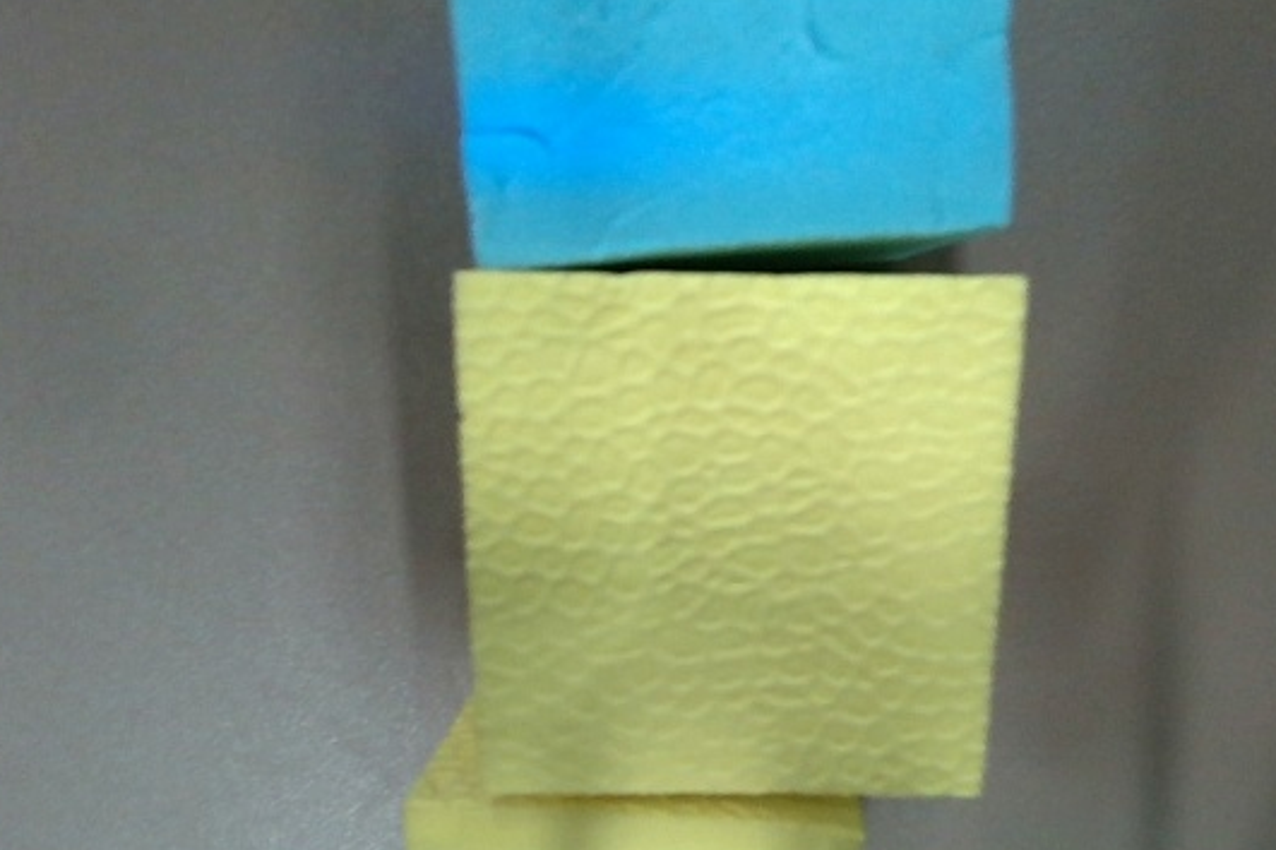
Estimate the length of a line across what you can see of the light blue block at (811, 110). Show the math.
Actual size ≈ 5.7 cm
Opposite edges: (462, 110), (1010, 110)
Apparent size = 1010 − 462 = 548 px
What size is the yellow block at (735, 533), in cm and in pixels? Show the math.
Actual size ≈ 5.9 cm
Opposite edges: (467, 533), (1003, 533)
Apparent size = 1003 − 467 = 536 px
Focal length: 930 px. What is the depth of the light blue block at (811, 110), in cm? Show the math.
Depth = focal length × actual size / apparent size = 930 × 5.7 / 548 = 9.7 cm
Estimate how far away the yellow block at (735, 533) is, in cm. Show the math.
Depth = focal length × actual size / apparent size = 930 × 5.9 / 536 = 10.2 cm
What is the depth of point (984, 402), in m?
0.100
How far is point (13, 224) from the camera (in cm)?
14.6
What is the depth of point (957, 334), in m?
0.099
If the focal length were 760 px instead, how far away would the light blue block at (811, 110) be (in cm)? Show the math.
Depth = focal length × actual size / apparent size = 760 × 5.7 / 548 = 7.9 cm
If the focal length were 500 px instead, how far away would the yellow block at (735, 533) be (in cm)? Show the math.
Depth = focal length × actual size / apparent size = 500 × 5.9 / 536 = 5.5 cm
